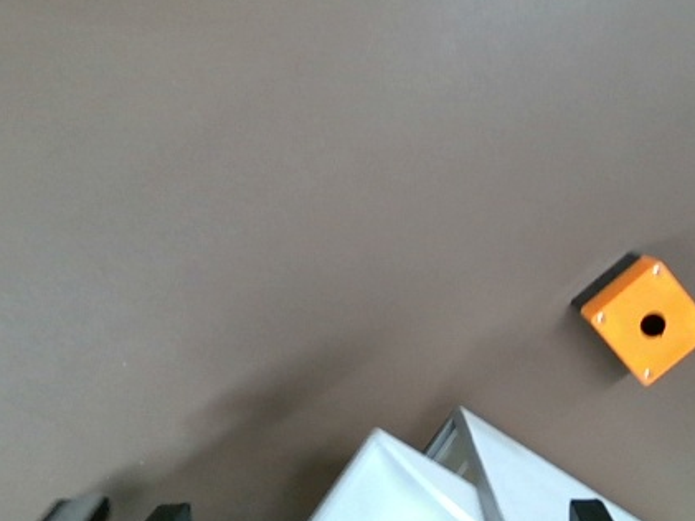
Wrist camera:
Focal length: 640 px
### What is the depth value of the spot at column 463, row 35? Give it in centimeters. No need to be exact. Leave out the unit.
52

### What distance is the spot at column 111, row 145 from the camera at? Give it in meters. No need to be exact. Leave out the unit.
0.56

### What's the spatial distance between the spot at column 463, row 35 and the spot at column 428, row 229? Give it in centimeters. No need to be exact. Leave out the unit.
16

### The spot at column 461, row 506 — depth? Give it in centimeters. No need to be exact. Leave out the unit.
39

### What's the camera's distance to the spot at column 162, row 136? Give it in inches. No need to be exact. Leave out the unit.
22

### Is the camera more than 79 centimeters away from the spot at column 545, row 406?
No

